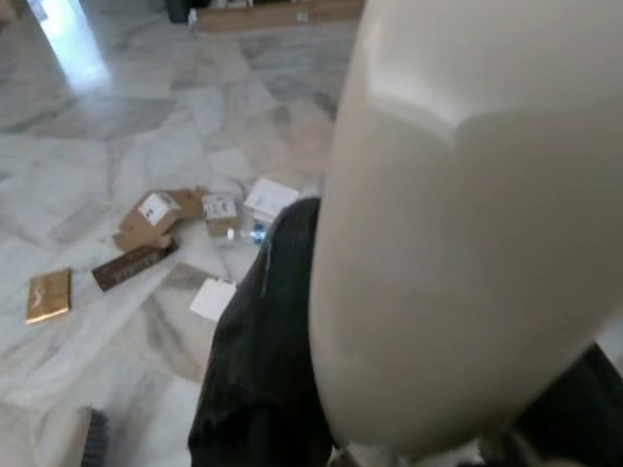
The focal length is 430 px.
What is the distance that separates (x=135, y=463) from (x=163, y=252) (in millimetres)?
468

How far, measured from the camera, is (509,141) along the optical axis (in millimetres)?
53

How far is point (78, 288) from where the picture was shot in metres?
1.02

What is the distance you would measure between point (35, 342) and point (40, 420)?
182 millimetres

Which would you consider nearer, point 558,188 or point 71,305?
point 558,188

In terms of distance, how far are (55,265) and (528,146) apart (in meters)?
1.22

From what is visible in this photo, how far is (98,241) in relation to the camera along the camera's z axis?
3.700 ft

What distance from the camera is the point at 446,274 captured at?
6.1 centimetres

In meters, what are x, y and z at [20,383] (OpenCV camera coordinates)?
(-0.575, 0.297, 0.877)

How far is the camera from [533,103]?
52mm

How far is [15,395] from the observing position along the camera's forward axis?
0.86 meters

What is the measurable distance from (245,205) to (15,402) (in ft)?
2.04

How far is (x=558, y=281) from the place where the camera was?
0.06 m

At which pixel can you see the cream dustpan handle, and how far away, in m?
(470,209), 0.056 m

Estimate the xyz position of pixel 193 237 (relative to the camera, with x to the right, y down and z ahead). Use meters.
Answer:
(-0.300, 0.009, 1.111)

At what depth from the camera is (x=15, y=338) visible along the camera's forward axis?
948 millimetres

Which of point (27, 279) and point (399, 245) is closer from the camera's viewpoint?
point (399, 245)

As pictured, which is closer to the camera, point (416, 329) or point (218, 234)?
point (416, 329)
